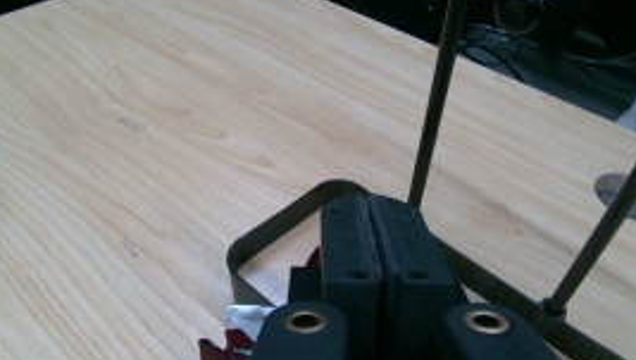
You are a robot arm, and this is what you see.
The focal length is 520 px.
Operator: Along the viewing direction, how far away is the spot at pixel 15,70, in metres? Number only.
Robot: 0.447
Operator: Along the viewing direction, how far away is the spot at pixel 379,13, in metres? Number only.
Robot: 1.518
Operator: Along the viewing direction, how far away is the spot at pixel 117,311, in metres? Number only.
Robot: 0.277
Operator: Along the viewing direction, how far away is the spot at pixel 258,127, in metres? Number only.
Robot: 0.402
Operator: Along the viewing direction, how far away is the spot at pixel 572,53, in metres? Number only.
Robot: 1.839
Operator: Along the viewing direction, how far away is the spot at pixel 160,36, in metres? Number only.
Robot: 0.500
